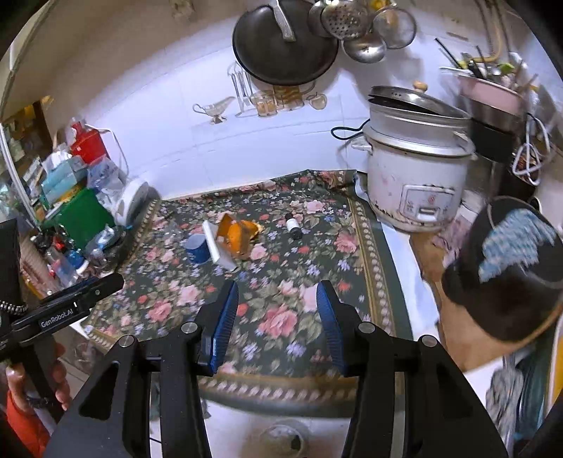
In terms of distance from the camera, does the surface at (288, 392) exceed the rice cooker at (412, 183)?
No.
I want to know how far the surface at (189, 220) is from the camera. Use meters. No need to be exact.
I'd estimate 0.65 meters.
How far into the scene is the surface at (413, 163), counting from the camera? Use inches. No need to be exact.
Roughly 12 inches from the viewpoint.
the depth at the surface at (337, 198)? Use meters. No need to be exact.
The depth is 0.57 meters.
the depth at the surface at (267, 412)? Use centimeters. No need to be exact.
Around 22 centimeters.
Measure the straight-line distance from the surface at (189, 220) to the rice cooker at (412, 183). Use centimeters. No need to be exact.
Somewhere around 61 centimeters.
